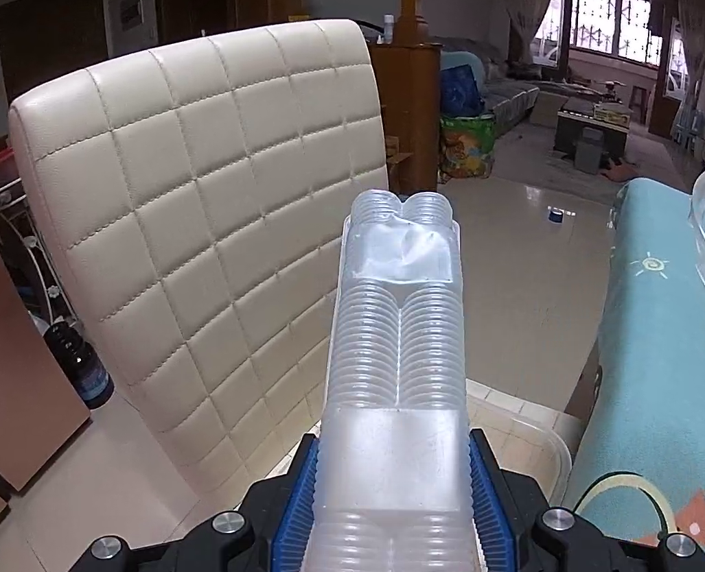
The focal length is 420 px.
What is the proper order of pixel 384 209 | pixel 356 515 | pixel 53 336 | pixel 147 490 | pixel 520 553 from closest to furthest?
pixel 520 553, pixel 356 515, pixel 384 209, pixel 147 490, pixel 53 336

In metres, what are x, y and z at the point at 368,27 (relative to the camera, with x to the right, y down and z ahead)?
(0.053, -1.478, 2.081)

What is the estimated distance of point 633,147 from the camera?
135.55 inches

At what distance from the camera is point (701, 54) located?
3.214m

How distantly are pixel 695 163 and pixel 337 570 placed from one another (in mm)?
5072

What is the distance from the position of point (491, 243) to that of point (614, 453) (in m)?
1.759

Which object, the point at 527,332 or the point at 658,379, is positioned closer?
the point at 658,379

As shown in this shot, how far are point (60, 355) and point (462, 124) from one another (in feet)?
7.628

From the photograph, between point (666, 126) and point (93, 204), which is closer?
point (93, 204)

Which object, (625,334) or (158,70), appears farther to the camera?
(158,70)

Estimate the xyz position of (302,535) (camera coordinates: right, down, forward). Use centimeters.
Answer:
(-1.3, 5.9, 8.8)

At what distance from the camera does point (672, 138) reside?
392.9 cm

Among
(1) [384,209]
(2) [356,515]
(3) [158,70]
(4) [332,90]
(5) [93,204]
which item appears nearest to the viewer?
(2) [356,515]

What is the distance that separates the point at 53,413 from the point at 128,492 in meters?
0.351

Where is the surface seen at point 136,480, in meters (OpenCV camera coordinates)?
(-0.604, 0.505, 0.955)

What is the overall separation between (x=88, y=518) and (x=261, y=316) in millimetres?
954

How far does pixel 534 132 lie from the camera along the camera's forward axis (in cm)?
355.4

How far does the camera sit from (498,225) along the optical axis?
6.521 ft

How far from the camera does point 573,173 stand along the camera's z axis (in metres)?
2.646

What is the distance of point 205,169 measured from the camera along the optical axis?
0.333 m

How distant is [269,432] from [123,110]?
383mm

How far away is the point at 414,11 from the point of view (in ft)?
5.960

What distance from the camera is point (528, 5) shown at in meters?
4.323
